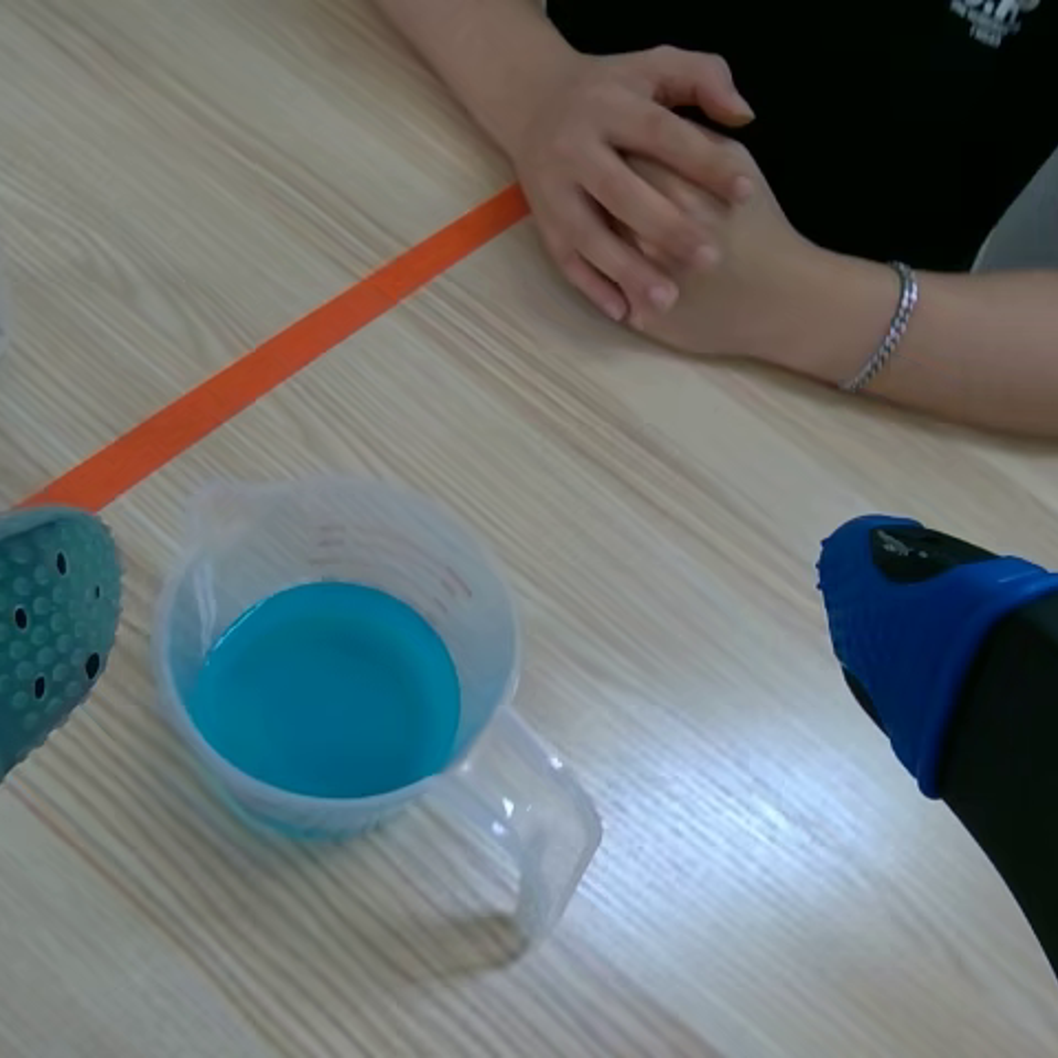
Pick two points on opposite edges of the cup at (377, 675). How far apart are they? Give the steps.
Real span: about 10.6 cm
Edge pixels: (166, 583), (552, 752)
Span in the image = sqrt((552 - 166)^2 + (752 - 583)^2) = 421 px
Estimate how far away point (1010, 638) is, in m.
0.083
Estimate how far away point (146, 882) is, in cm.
25.8
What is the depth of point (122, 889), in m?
0.255
